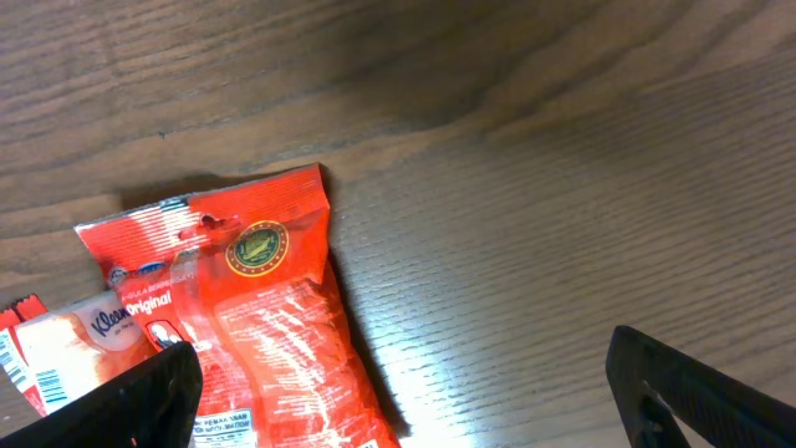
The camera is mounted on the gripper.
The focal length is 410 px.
In gripper coordinates, how is the printed barcode located at x=54, y=393 offset from the fingertips, in meters? Return JSON. Use signs: + is right and up and forward.
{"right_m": -0.137, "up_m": -0.058, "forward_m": 0.045}
In this wrist-cam shot, is the red bag located at x=214, y=261 on the left or the right side of the fingers? Return JSON.
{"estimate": "left"}
How far forward until the jaws are level with the red bag located at x=214, y=261, in meters? Return JSON.
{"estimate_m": 0.084}
